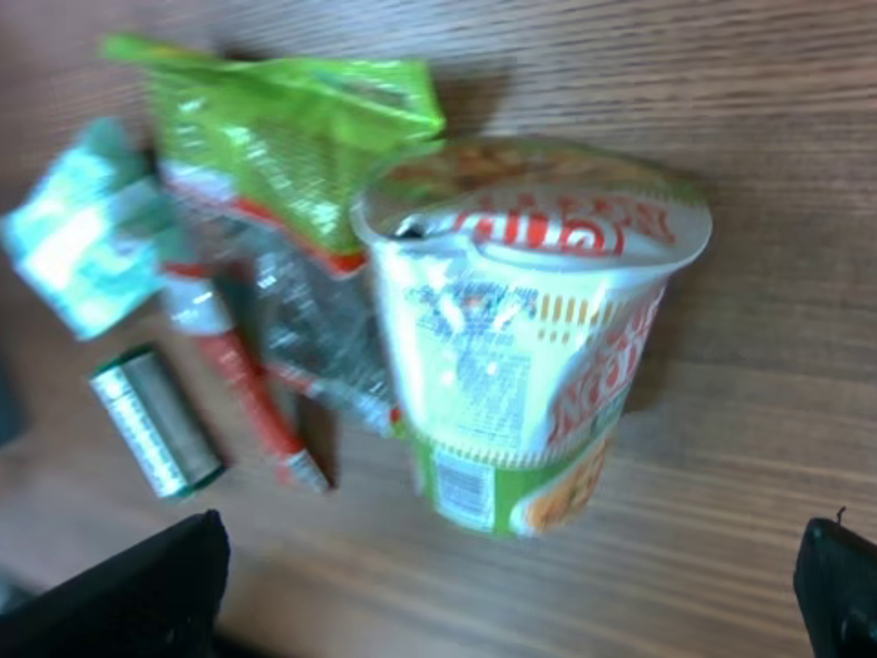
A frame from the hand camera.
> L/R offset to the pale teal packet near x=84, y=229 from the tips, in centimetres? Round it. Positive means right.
-21
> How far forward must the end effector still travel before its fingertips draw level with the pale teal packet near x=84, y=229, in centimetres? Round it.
21
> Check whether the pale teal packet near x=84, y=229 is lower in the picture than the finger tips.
no
